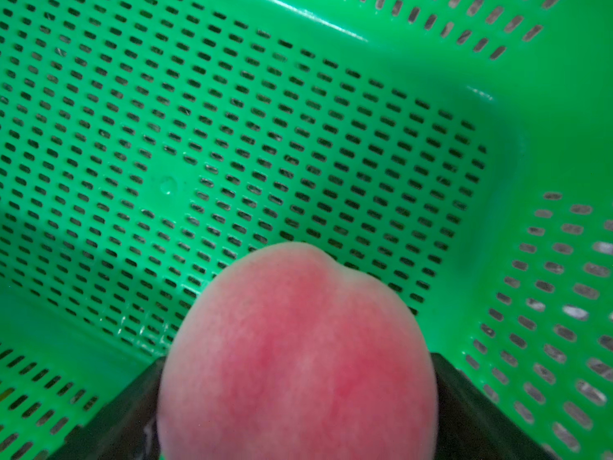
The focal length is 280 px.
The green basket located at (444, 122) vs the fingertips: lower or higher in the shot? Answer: In the shot, the green basket located at (444, 122) appears higher than the fingertips.
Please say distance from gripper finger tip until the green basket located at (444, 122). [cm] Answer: 11.6 centimetres, roughly.
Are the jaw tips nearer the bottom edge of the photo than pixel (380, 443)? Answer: No.
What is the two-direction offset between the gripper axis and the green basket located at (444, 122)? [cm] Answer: Go 6.6 centimetres right and 6.4 centimetres up.
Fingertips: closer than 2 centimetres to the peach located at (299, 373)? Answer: no
